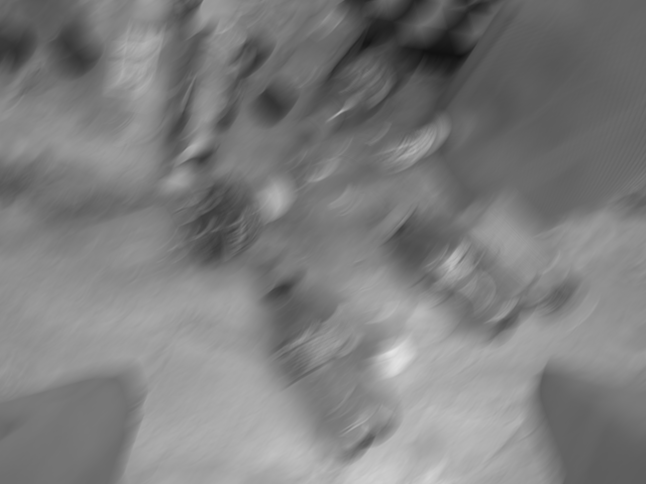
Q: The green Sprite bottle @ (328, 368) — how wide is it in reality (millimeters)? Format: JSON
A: {"result_mm": 57}
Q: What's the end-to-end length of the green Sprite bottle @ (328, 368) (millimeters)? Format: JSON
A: {"result_mm": 157}
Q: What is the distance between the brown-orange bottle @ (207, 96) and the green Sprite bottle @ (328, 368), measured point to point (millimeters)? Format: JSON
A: {"result_mm": 255}
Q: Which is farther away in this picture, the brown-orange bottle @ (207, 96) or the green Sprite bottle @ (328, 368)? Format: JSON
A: {"result": "brown-orange bottle"}
